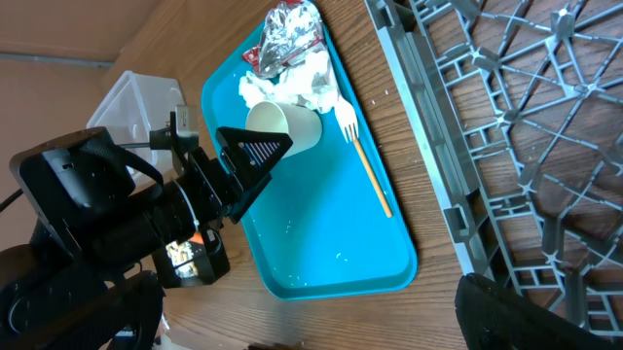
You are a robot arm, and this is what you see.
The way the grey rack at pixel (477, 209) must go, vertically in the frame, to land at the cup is up.
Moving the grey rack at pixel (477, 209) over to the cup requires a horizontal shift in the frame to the left.
